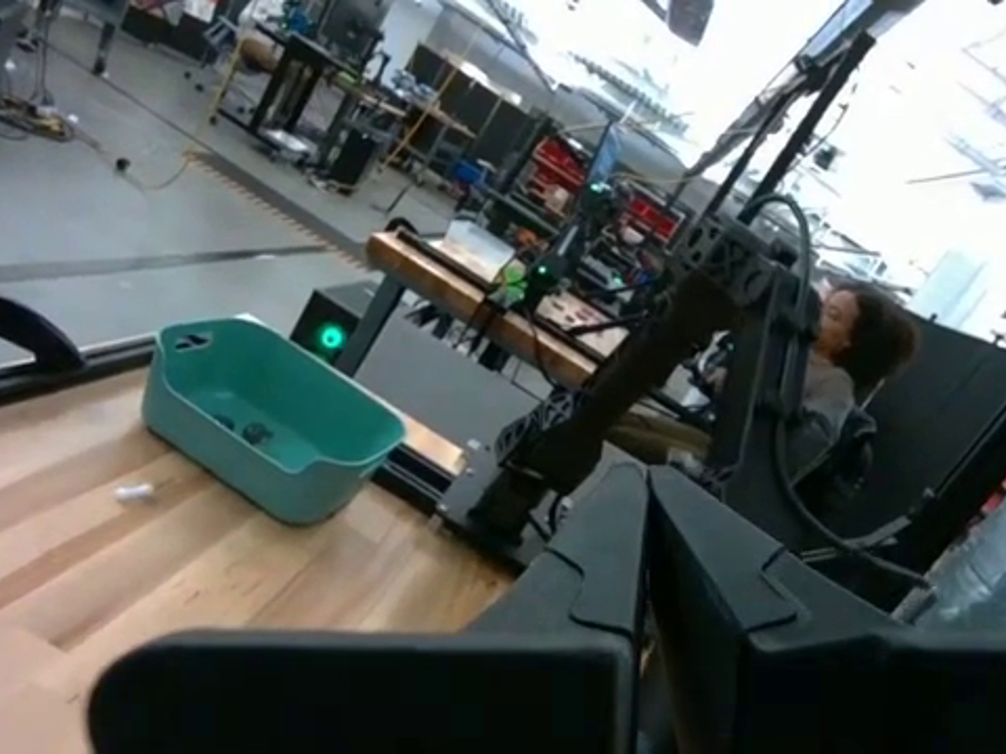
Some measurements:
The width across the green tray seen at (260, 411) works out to 21 centimeters.
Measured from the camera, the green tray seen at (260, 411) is 67 centimeters away.
